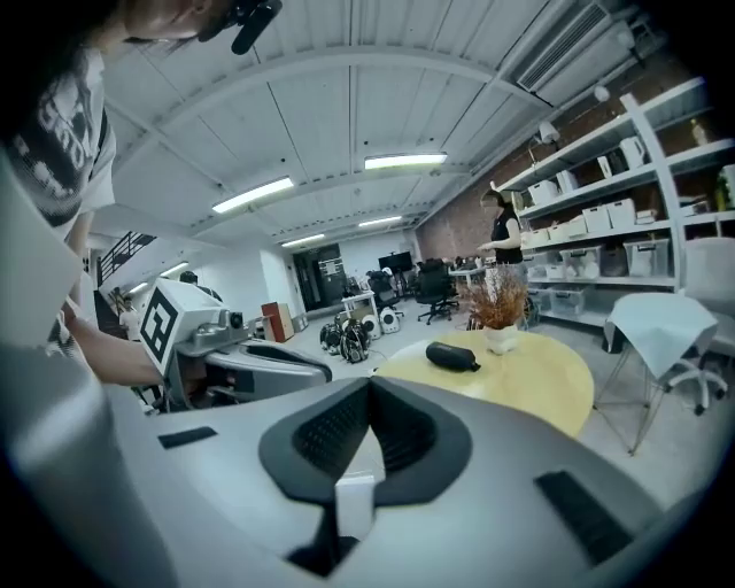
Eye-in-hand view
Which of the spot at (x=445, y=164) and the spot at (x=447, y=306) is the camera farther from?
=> The spot at (x=447, y=306).
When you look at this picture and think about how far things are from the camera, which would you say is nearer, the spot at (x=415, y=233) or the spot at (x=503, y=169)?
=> The spot at (x=503, y=169).
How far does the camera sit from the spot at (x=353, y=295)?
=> About 10.9 feet.
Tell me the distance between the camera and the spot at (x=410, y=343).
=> About 7.6 feet.
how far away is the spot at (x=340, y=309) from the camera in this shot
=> About 17.3 feet.
